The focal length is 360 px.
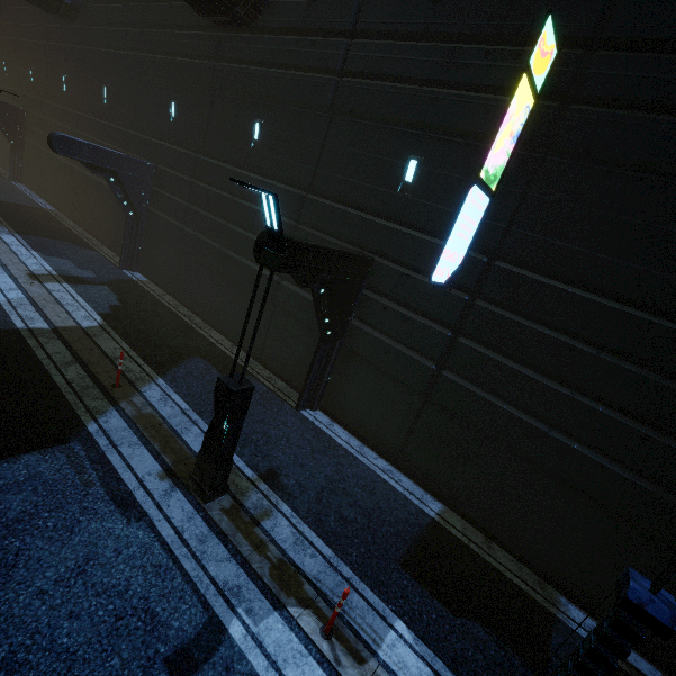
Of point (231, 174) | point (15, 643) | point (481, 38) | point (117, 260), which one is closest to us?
point (15, 643)

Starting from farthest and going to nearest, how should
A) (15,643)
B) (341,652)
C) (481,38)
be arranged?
1. (481,38)
2. (341,652)
3. (15,643)

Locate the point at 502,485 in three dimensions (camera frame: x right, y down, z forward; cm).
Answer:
(385, 345, 838)

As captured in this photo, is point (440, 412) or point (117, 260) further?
point (117, 260)

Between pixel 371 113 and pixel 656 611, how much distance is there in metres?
10.7

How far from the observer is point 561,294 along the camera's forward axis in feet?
23.9

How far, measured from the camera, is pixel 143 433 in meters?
7.87

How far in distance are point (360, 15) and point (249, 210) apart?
6276 mm

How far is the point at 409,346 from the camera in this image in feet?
30.7

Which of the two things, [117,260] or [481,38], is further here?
[117,260]

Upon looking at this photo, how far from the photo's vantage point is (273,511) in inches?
281

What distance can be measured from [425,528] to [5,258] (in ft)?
56.6

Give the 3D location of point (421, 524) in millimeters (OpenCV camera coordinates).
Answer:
(1897, 4258, 8167)

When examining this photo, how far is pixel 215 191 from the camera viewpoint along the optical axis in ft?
44.4

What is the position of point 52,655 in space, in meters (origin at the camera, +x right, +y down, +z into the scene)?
(-3.33, 3.70, 4.21)

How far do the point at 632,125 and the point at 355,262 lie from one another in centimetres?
590

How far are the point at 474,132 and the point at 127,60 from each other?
17.3 metres

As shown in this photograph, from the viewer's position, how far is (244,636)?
5.02 metres

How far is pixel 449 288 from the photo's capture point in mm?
8306

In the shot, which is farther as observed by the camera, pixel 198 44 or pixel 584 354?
pixel 198 44

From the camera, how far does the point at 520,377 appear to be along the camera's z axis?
7.82m

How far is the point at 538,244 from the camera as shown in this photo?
25.1 ft

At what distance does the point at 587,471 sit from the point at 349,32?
1228 cm
